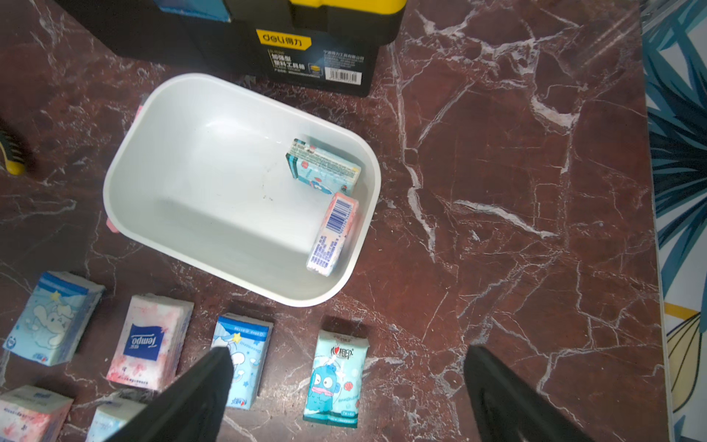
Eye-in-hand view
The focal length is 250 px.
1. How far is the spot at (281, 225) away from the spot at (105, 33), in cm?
28.1
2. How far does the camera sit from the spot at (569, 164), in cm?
32.0
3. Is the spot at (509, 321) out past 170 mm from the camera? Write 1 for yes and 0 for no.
1
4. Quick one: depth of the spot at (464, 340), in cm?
28.1
